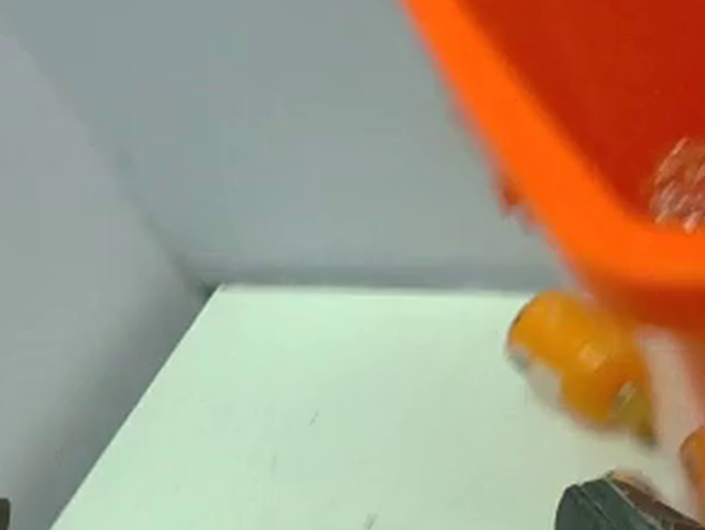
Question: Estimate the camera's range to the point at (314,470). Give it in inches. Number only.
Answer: 30.5

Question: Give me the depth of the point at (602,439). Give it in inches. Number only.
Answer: 26.8

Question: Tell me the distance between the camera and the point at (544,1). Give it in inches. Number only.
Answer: 18.3

